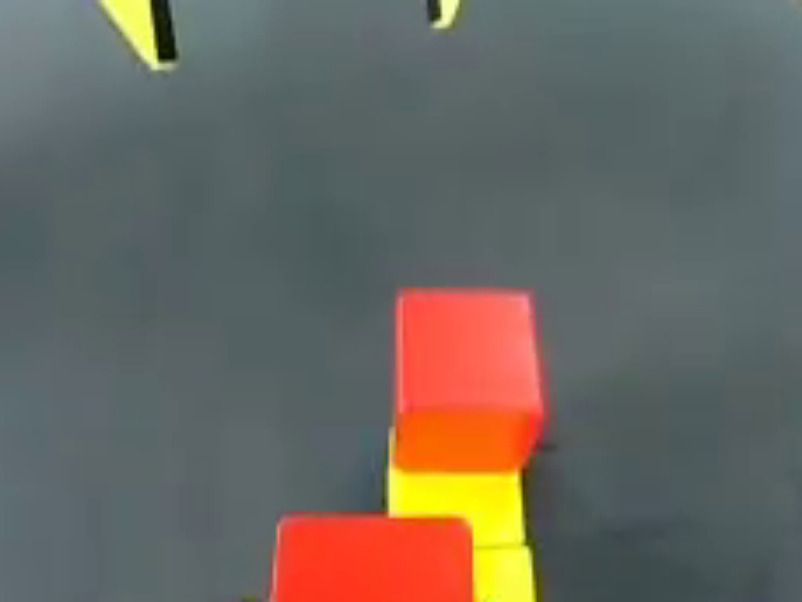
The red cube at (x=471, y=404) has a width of 2.9 cm.
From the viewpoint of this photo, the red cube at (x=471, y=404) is 14.5 cm away.
